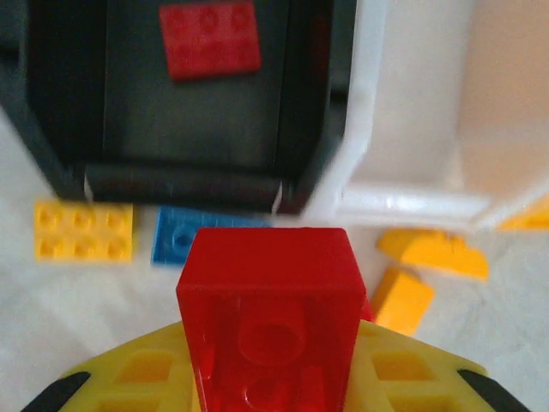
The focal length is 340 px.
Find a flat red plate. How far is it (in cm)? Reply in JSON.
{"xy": [210, 39], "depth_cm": 17.1}
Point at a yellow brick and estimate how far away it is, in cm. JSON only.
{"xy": [83, 232], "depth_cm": 17.2}
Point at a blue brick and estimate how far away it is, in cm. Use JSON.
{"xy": [176, 236], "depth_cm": 18.0}
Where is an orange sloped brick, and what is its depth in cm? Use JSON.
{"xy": [401, 300], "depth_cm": 21.9}
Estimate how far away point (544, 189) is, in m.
0.17
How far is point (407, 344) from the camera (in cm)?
7.3
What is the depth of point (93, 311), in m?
0.20
